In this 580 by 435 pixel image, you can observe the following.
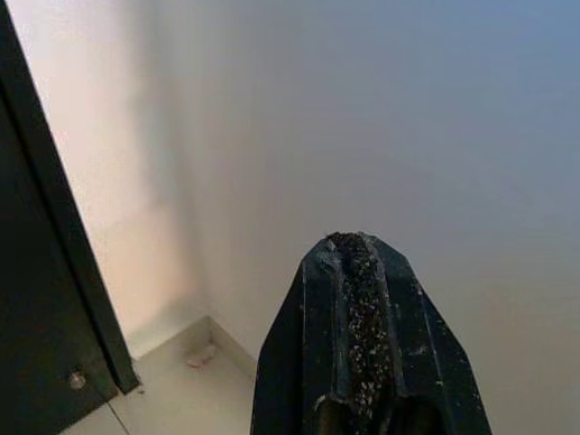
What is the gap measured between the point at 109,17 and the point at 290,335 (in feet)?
2.386

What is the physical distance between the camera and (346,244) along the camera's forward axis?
9.9cm

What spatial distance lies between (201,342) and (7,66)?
2.277 feet

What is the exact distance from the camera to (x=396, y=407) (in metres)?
0.067

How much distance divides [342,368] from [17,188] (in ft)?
2.468

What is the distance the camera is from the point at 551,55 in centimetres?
31.0

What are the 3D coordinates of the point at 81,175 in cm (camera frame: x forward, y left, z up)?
(75.9, 34.4, 6.9)

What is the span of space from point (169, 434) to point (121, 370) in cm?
16.0

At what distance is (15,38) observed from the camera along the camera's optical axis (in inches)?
23.78

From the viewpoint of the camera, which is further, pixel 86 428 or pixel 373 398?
pixel 86 428

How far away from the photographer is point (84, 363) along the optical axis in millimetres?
896

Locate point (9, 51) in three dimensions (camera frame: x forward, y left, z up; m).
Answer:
(0.605, 0.371, 0.221)

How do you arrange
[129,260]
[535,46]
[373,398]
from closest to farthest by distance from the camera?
[373,398]
[535,46]
[129,260]

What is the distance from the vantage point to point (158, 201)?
86.4cm

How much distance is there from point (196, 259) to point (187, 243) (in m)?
0.044

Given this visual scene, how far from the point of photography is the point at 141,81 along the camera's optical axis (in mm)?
754

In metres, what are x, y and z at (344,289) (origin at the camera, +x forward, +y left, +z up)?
(0.083, -0.010, -0.013)

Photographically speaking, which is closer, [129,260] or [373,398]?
[373,398]

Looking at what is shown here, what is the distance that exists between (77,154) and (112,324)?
0.342 meters

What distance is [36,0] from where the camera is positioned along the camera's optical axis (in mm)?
609

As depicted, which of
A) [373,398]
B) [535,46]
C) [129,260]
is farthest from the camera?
[129,260]

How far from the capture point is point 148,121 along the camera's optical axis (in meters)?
0.791

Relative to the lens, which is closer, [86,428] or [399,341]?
[399,341]
